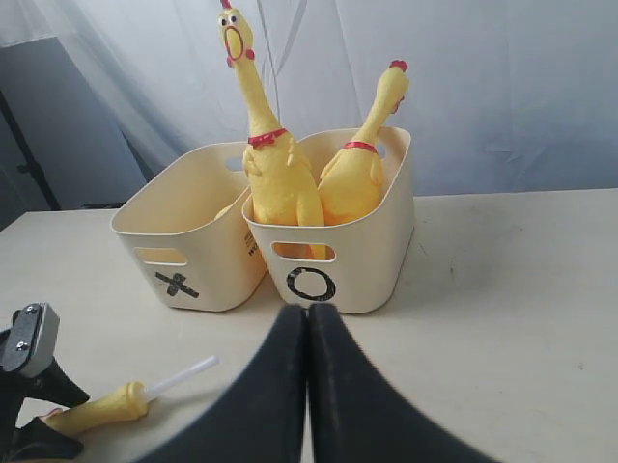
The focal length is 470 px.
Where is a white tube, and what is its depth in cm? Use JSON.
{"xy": [153, 391], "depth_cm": 52.4}
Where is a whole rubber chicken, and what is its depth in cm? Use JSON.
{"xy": [352, 177], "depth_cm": 60.4}
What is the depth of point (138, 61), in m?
0.972
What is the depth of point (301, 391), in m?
0.086
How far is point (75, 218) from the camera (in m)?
1.003
